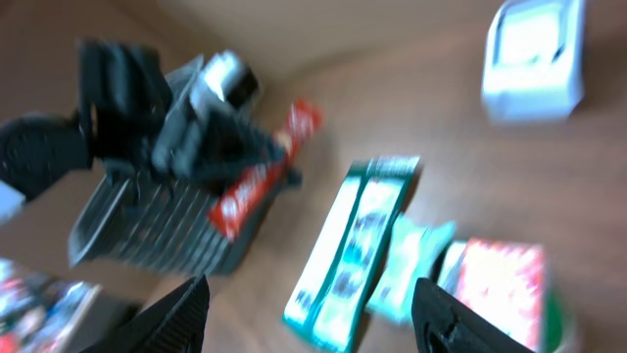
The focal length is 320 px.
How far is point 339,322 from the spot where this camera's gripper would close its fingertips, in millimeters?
375

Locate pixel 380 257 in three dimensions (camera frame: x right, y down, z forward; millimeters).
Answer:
(96, 112, 434)

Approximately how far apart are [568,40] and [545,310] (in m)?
0.286

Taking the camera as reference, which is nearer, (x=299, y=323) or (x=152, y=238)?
(x=299, y=323)

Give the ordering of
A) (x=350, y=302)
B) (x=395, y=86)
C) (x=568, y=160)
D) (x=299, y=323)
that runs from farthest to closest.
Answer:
(x=395, y=86)
(x=299, y=323)
(x=350, y=302)
(x=568, y=160)

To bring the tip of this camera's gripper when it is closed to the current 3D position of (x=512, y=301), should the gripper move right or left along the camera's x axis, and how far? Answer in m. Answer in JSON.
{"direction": "right", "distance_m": 0.145}

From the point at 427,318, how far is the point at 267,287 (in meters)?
0.537

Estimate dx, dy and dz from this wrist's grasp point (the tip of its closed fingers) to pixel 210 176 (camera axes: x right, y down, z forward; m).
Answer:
(-0.080, -0.034, 0.159)

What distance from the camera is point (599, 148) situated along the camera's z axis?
330mm

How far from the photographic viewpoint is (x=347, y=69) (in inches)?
30.53

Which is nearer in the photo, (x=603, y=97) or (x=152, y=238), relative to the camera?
(x=603, y=97)

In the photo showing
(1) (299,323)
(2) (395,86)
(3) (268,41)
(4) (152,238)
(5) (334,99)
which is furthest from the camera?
(3) (268,41)

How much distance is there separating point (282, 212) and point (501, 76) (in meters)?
0.450

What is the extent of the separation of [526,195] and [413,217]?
137mm

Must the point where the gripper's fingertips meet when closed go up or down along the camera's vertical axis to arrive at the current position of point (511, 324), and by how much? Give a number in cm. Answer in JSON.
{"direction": "down", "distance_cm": 6.9}

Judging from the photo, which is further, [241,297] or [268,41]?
[268,41]

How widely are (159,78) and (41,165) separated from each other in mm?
127

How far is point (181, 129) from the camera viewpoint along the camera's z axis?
0.263 metres

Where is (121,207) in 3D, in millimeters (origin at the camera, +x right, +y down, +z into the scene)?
(-309, 52, 518)

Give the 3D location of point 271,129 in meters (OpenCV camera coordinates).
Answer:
(-0.109, -0.129, 0.901)

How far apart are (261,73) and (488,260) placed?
3.222 feet

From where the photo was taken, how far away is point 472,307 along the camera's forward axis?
241mm

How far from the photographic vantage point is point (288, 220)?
0.638 m

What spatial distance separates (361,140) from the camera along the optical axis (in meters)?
0.603

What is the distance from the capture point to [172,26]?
96.2 cm

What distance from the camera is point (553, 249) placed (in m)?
0.314

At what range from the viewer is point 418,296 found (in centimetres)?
9.0
